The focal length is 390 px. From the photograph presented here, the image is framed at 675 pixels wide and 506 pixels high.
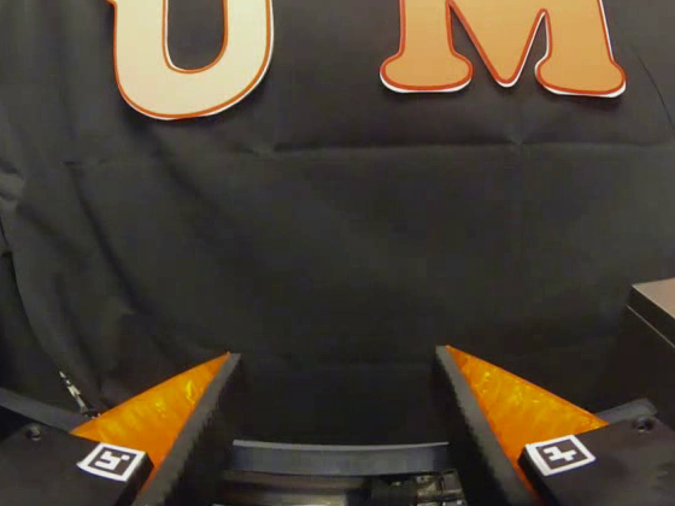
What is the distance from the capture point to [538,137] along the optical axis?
44.9cm

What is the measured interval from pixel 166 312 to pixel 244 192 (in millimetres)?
296

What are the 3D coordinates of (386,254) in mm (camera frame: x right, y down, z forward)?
(66, 4, 533)

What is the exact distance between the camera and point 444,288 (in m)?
0.542

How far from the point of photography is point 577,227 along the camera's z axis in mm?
488

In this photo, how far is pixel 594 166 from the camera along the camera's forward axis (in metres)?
0.454

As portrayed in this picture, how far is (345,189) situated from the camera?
50.4 centimetres

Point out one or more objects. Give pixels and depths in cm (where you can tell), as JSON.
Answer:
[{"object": "open washing machine", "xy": [342, 480]}, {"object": "black cloth wall", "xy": [330, 239], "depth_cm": 53.4}]

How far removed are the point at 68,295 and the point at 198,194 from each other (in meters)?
0.370

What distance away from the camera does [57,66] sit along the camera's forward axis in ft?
1.585

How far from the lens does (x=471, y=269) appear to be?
52.7cm

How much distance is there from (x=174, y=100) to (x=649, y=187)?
719 mm

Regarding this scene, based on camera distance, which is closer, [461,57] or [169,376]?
[461,57]

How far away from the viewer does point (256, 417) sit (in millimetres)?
696

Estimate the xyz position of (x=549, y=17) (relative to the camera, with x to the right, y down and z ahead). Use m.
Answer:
(0.288, -0.350, 0.381)

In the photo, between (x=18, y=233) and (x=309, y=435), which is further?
(x=309, y=435)

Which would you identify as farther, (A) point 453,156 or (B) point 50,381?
(B) point 50,381

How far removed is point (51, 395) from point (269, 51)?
85.7 centimetres
